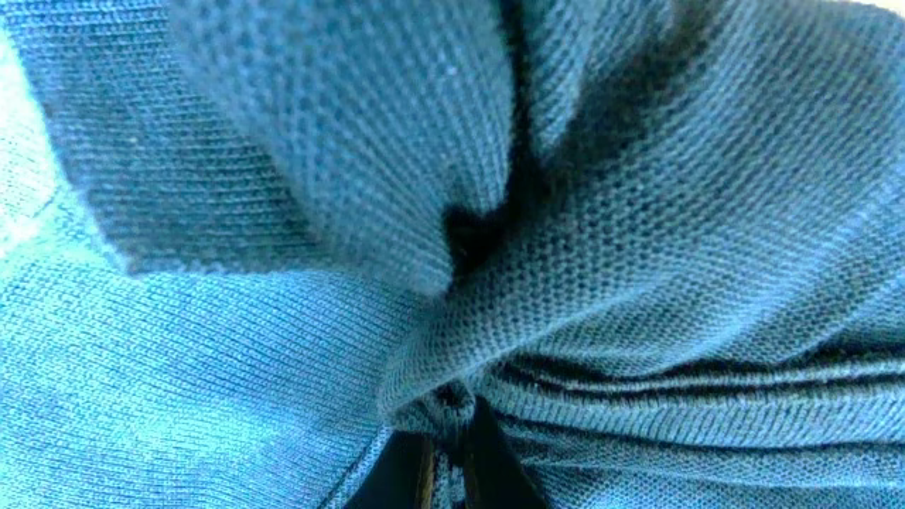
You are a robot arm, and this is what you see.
tool tip to the blue garment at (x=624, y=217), distance please
[A] 92 millimeters
[B] 33 millimeters
[C] 55 millimeters
Answer: C
